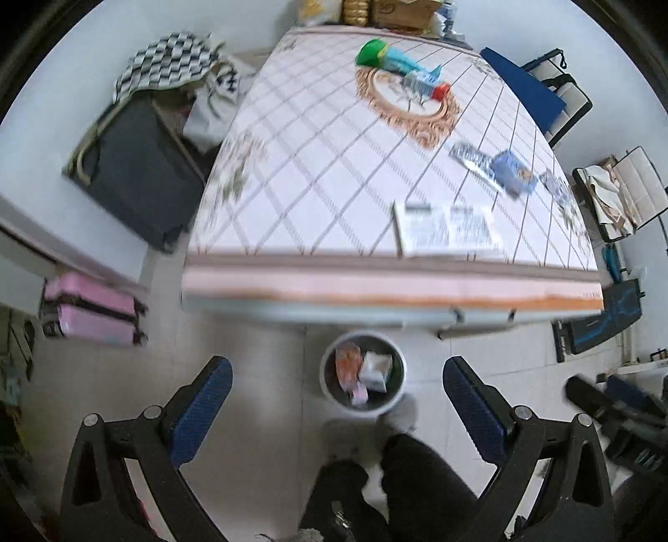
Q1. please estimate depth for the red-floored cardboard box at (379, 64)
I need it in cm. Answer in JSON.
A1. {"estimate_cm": null}

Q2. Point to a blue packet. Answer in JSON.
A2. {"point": [512, 169]}

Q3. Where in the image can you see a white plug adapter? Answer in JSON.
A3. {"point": null}

